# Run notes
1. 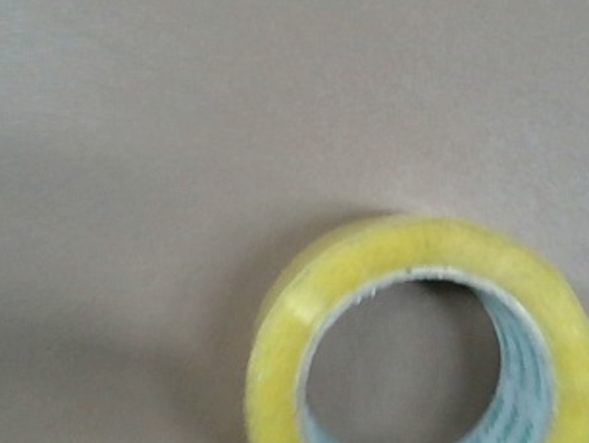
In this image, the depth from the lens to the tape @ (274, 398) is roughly 21.6 cm.
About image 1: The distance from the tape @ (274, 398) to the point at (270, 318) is 2.3 cm.
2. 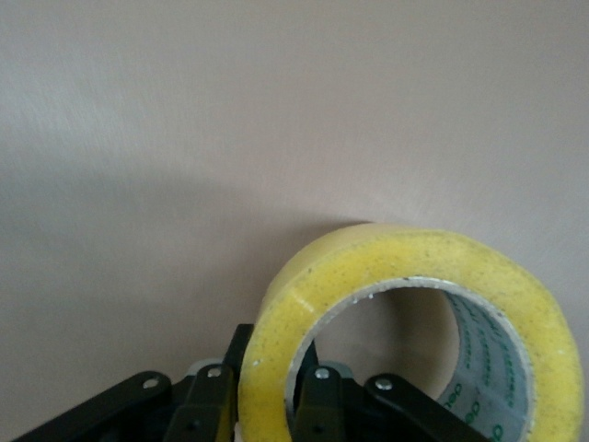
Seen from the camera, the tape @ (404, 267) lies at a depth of 10.8 cm.
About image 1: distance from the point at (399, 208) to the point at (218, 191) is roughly 6.4 cm
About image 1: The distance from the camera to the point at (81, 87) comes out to 26.1 cm.
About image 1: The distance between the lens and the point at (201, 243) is 26.4 cm.
